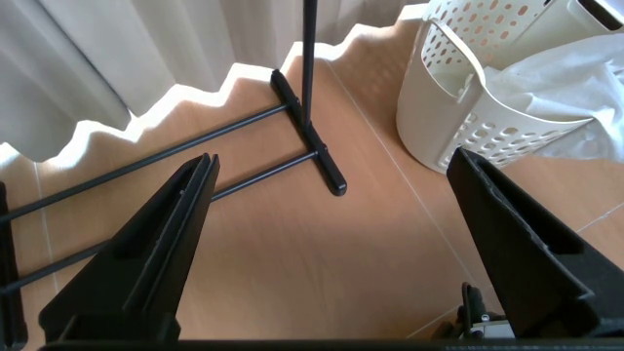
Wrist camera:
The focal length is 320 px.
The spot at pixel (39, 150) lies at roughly 77.8 cm from the camera.
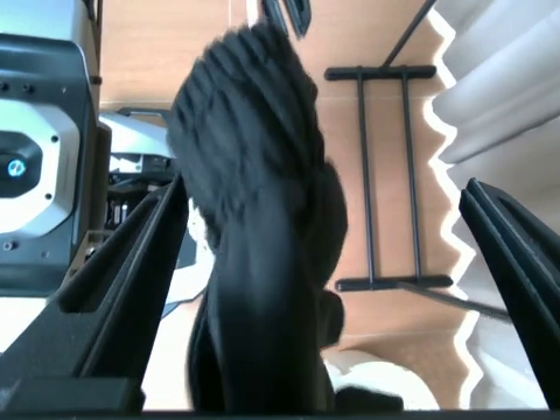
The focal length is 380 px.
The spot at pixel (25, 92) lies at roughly 43.0 cm from the camera.
